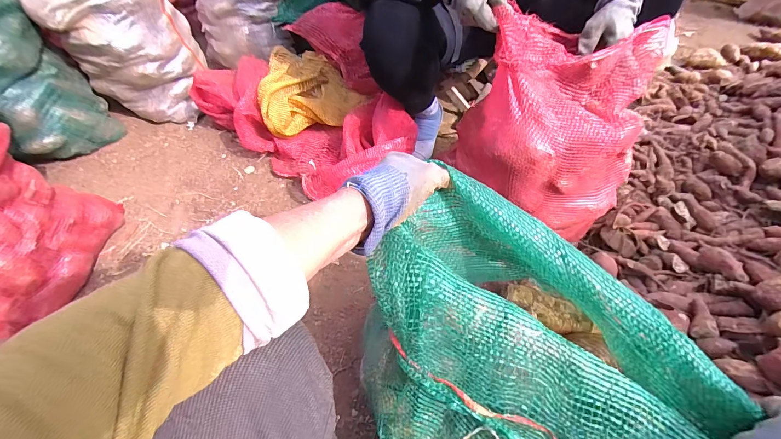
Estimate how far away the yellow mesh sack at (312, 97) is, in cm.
95.8
